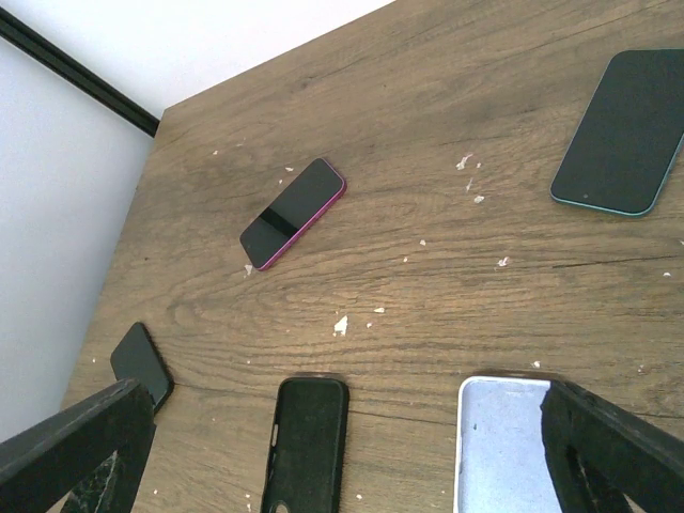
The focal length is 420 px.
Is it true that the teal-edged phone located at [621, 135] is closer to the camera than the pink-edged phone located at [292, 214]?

yes

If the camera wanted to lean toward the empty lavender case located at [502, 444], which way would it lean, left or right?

right

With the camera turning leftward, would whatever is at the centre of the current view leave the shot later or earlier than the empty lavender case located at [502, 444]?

later

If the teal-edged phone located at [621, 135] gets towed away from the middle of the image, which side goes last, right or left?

left

